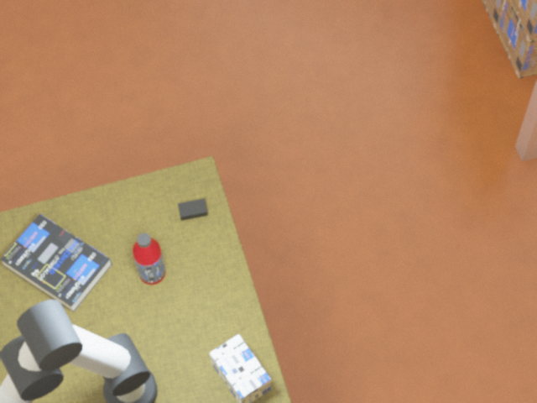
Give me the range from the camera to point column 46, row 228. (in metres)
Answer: Point column 46, row 228 sits about 2.80m away.
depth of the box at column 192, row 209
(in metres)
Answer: Roughly 2.83m.
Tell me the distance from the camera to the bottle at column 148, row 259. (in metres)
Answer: The bottle at column 148, row 259 sits about 2.65m away.
